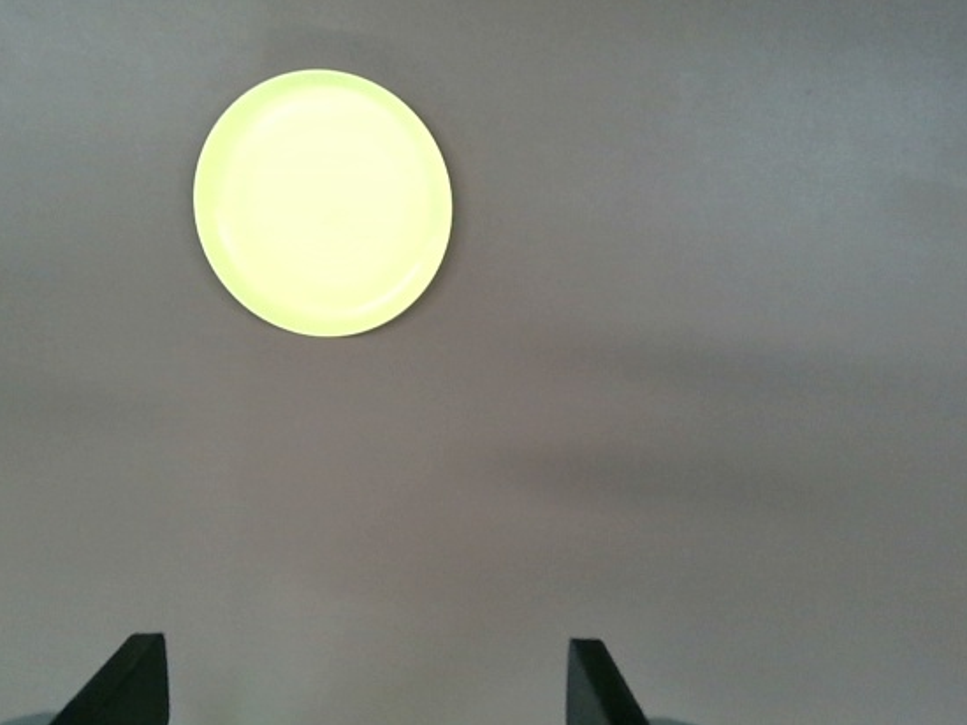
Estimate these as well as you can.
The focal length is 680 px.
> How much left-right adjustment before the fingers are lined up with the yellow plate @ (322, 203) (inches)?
I'd say 2.2 inches to the left.
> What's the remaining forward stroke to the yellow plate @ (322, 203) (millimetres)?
358 millimetres.
